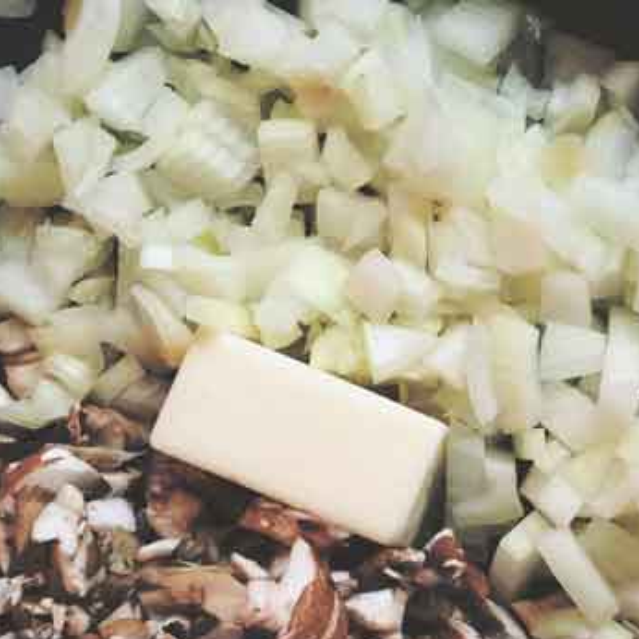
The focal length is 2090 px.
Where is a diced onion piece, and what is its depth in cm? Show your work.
Position in the image: (514, 370)
Endpoints: (506, 311), (521, 429)
Apparent size = √((521 − 506)² + (429 − 311)²) = 119 px
Physical size ≈ 2.6 cm
Depth = focal length × physical size / apparent size = 2090 × 2.6 / 119 = 45.7 cm
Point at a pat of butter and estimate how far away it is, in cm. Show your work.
Position in the image: (303, 438)
Endpoints: (174, 386), (433, 490)
Apparent size = √((433 − 174)² + (490 − 386)²) = 279 px
Physical size ≈ 6.1 cm
Depth = focal length × physical size / apparent size = 2090 × 6.1 / 279 = 45.7 cm
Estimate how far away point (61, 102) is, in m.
0.47
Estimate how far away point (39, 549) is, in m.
0.45
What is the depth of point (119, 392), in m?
0.48
